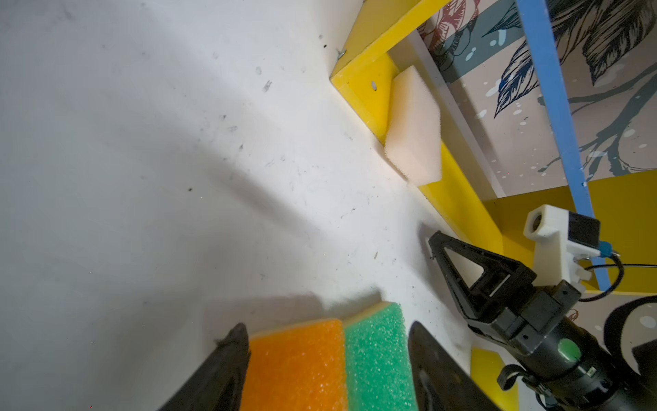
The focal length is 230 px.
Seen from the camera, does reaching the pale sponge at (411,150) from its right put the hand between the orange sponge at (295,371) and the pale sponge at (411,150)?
no
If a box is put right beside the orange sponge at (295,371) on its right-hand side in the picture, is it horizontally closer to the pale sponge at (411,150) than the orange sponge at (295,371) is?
yes
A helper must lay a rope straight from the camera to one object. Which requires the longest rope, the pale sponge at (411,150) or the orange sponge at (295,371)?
the pale sponge
